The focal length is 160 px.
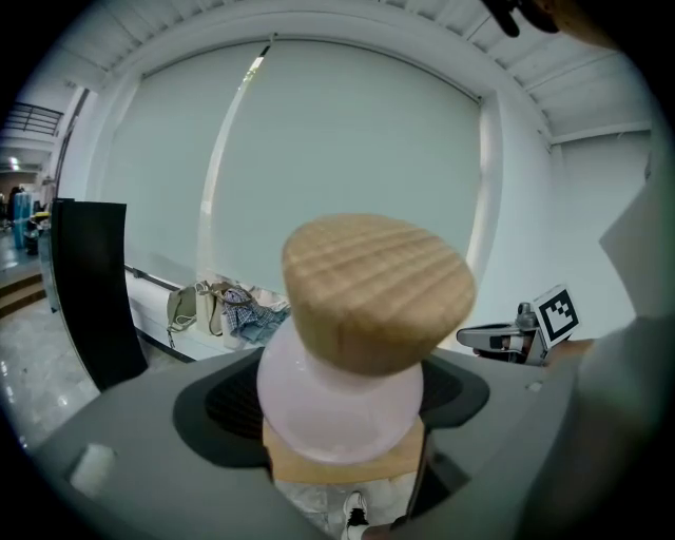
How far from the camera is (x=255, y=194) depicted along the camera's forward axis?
81.8cm

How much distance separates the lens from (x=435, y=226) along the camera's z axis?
0.869 metres

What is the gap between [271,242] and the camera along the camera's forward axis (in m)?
0.885

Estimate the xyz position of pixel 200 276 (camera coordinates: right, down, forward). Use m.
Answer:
(-0.946, 0.058, 0.911)

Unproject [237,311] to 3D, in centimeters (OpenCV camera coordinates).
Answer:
(-47.6, 20.8, 68.1)

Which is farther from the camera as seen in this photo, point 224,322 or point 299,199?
point 299,199

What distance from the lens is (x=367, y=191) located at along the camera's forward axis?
2.728 feet

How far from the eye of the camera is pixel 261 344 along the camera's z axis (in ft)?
2.642

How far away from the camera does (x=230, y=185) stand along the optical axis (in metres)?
0.791

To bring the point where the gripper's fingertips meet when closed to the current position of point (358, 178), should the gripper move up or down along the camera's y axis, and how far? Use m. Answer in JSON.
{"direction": "up", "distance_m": 0.555}

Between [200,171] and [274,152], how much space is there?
0.521m

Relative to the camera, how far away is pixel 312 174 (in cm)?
80.6

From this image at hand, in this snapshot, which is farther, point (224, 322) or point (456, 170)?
point (456, 170)

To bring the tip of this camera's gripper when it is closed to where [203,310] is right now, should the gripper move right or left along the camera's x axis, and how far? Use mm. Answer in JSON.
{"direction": "left", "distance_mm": 737}

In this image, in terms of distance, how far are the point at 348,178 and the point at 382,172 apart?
0.200 m

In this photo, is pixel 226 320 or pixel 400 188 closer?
pixel 226 320

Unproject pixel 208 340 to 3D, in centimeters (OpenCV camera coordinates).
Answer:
(-73.3, 40.9, 71.7)

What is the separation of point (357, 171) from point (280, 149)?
0.464 metres

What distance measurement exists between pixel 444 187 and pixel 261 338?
141.5 centimetres

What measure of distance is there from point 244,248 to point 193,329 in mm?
590

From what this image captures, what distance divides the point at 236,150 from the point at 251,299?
0.895 m

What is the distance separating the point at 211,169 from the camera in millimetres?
752

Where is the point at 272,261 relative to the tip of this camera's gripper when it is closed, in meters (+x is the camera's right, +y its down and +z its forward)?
(-0.391, -0.098, 0.800)

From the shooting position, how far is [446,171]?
0.806m

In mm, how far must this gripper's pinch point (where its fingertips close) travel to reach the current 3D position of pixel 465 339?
237
